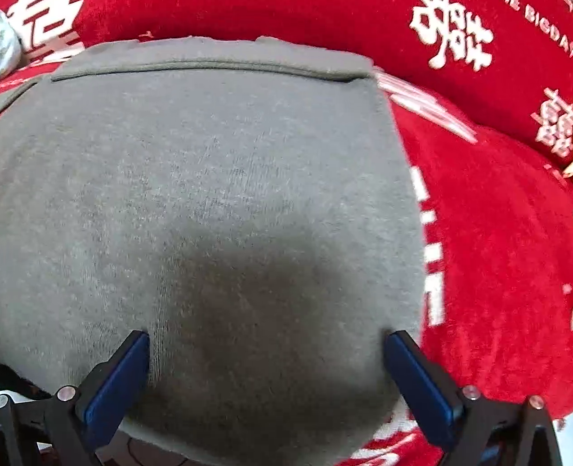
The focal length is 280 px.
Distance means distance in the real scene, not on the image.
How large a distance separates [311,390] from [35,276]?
14.1 centimetres

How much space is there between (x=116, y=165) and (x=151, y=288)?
0.083 m

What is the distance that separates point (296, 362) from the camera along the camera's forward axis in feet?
0.322

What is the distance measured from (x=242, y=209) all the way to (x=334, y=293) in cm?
5.7

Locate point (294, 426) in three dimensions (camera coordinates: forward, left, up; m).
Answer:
(0.085, -0.004, -0.072)

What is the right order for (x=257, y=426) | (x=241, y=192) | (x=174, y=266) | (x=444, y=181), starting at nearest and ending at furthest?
1. (x=257, y=426)
2. (x=174, y=266)
3. (x=241, y=192)
4. (x=444, y=181)

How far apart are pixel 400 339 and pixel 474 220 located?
11.9cm

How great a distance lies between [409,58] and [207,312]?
0.507m

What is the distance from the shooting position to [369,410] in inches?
3.59

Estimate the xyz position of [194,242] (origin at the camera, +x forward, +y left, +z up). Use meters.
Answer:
(0.118, 0.041, -0.004)

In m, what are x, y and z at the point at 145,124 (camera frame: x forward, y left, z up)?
(0.158, 0.092, 0.074)

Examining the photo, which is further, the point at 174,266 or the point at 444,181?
the point at 444,181

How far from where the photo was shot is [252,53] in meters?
0.231

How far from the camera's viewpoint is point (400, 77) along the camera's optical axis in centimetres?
42.9

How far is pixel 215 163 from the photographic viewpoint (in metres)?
0.143

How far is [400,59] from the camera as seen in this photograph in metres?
0.391

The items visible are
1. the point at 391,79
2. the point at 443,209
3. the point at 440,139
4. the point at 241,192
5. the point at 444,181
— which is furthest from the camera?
the point at 391,79

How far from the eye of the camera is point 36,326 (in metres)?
0.082

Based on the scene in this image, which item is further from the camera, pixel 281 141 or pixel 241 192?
pixel 281 141

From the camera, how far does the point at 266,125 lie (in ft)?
0.550

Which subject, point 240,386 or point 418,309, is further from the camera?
point 418,309

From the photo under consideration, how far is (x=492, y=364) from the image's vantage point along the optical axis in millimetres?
111

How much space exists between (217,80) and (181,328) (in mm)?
201
